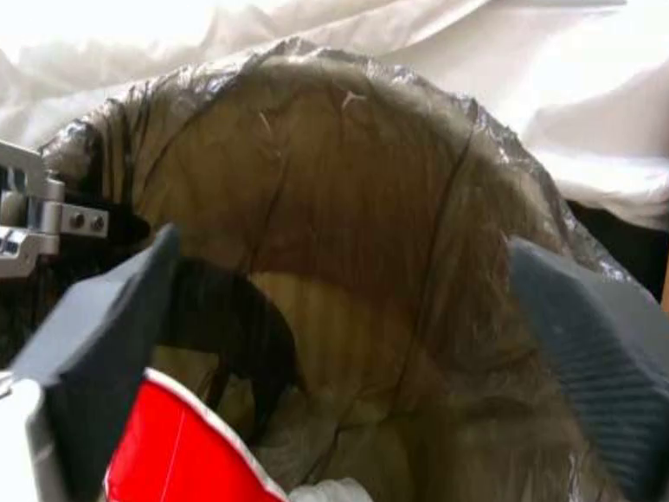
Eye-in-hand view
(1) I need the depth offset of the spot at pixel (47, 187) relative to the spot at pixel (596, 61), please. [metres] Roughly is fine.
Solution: -0.40
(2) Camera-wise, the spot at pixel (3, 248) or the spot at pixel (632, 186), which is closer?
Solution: spot at pixel (3, 248)
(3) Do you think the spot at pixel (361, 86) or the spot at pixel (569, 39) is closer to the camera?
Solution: spot at pixel (361, 86)
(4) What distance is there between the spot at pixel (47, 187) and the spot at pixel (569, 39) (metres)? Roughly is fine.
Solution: 0.60
